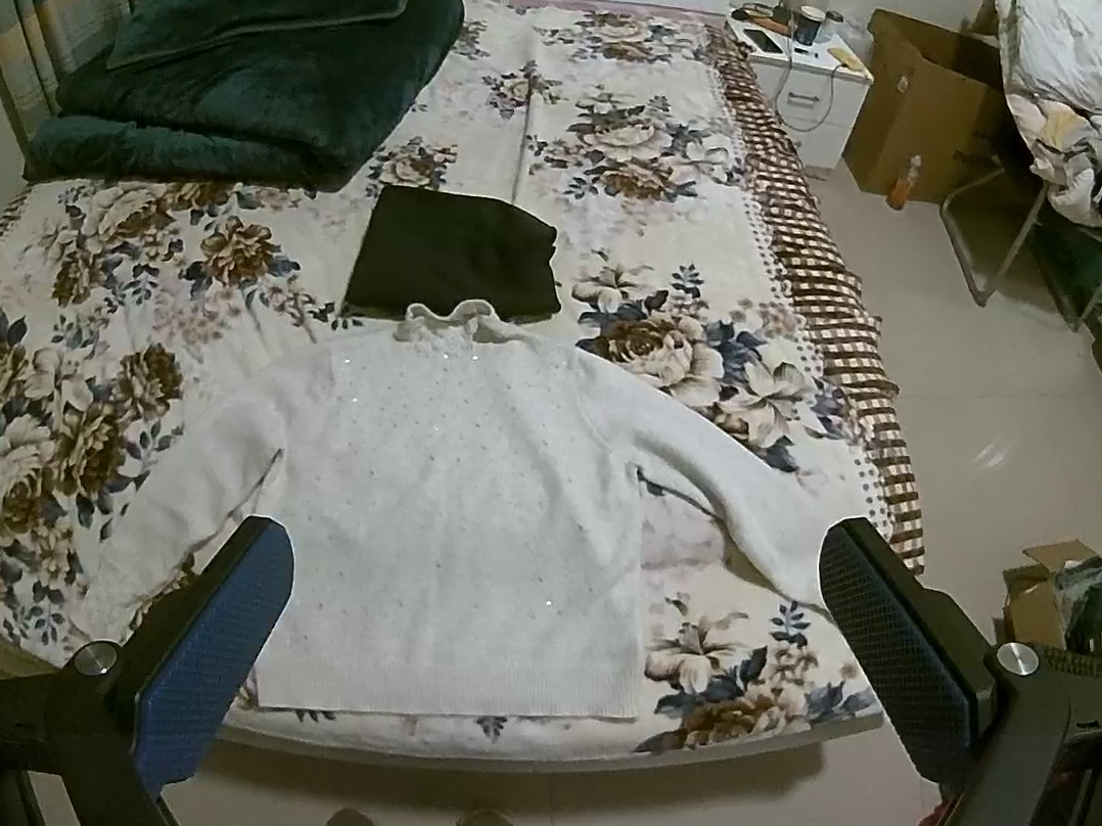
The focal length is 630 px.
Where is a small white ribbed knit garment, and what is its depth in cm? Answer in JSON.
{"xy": [450, 469], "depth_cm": 75.4}
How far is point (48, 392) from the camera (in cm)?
74.7
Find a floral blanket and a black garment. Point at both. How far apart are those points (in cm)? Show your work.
Floral blanket: at (109, 308), depth ≈ 85.2 cm
Black garment: at (433, 248), depth ≈ 93.9 cm
Offset across the image ≈ 55.7 cm
Depth offset = 93.9 - 85.2 = 8.7 cm
Distance = √(offset across the image² + depth offset²) = √(55.7² + 8.7²) = 56.4 cm
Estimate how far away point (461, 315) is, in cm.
87.5
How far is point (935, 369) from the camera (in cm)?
153.9
